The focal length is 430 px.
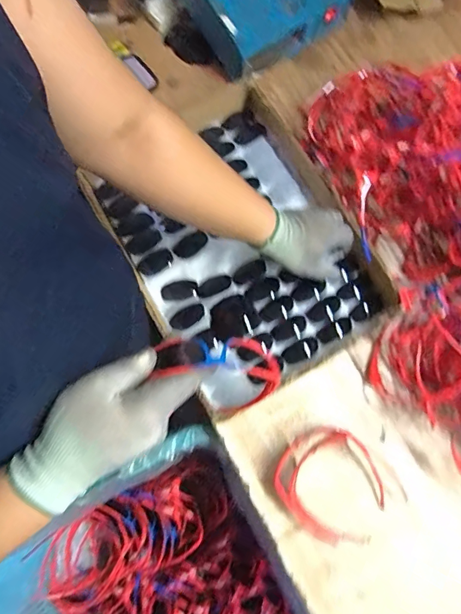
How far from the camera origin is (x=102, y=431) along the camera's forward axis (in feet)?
1.046

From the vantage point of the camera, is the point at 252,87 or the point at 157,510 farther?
the point at 157,510

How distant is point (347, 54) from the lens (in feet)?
2.499

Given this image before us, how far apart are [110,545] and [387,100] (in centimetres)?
90.7

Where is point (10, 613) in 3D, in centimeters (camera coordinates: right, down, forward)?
(-34.8, 48.3, 68.3)

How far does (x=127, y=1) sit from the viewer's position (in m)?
0.754

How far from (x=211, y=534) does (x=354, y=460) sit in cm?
39.7

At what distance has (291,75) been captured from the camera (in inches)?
29.68

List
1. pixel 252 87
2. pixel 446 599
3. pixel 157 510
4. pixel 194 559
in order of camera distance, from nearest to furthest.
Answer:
1. pixel 446 599
2. pixel 252 87
3. pixel 157 510
4. pixel 194 559

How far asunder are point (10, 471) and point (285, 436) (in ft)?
1.272

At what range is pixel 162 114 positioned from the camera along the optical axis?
42.2 cm

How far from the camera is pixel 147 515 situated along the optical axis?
770mm

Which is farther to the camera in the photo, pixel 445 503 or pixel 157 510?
pixel 157 510

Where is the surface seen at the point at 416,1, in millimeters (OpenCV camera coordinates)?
(326, -536, 759)

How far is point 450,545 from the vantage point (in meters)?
0.590

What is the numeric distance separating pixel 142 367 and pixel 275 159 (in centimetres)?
46.0

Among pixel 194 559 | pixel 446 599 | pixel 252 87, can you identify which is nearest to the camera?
pixel 446 599

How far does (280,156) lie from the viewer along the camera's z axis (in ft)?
2.263

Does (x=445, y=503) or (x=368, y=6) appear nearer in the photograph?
(x=445, y=503)

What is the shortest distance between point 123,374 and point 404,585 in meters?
0.514

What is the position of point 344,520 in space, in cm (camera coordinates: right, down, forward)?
(15.5, 29.2, 59.0)

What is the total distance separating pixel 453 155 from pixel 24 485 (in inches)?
22.89

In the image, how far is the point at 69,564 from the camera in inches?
32.09
